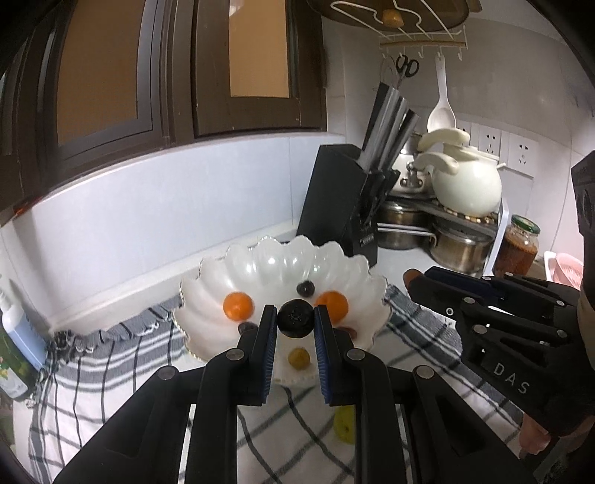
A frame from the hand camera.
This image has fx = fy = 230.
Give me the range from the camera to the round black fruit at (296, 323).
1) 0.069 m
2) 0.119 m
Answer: 2)
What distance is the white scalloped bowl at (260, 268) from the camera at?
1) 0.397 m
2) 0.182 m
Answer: 1)
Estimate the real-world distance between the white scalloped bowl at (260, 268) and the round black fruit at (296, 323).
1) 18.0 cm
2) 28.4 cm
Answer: 2)
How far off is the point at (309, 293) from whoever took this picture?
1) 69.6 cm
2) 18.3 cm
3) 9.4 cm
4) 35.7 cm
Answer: 4)
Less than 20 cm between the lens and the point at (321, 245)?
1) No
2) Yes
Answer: 1)
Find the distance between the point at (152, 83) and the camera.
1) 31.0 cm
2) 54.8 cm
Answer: 1)
